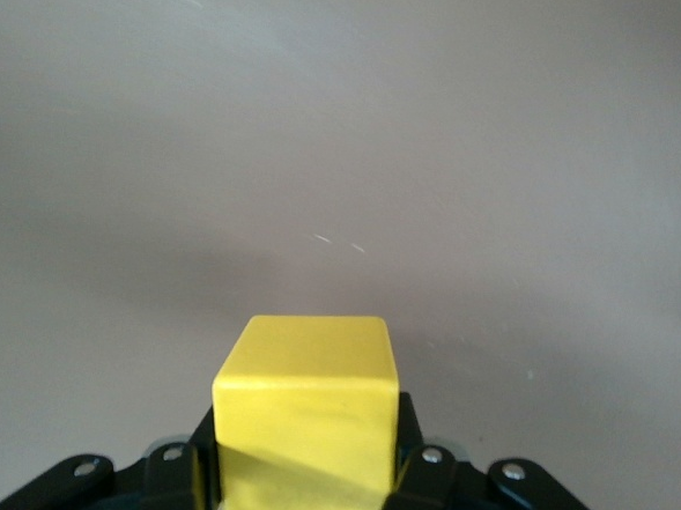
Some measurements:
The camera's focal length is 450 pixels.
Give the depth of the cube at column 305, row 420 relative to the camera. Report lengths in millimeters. 118mm
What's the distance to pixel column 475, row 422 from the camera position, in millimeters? 287mm
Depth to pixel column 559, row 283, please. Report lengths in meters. 0.266m
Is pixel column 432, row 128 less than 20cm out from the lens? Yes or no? No
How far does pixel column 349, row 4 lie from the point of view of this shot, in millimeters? 244mm
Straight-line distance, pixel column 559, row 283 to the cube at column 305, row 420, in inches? 8.1in
